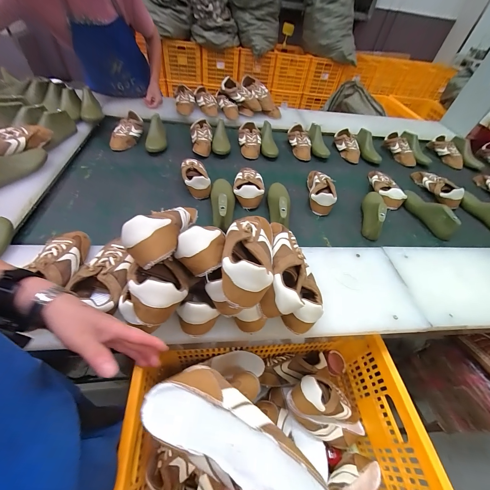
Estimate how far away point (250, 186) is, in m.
0.820
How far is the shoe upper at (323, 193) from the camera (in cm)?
89.5
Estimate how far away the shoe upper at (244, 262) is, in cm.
42.6
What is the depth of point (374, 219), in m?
0.803
